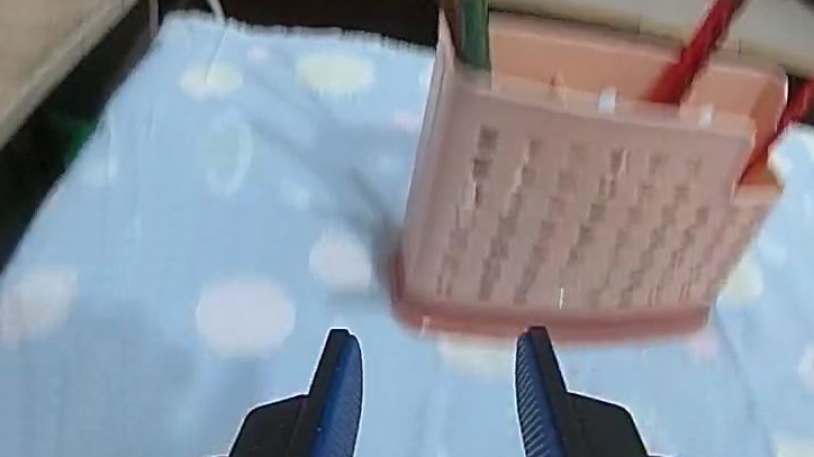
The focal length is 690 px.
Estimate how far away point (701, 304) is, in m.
0.367
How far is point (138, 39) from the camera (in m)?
0.584
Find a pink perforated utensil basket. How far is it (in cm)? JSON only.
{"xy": [562, 204], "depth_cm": 30.3}
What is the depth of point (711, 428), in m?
0.323
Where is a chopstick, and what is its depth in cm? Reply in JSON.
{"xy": [813, 89], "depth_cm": 33.2}
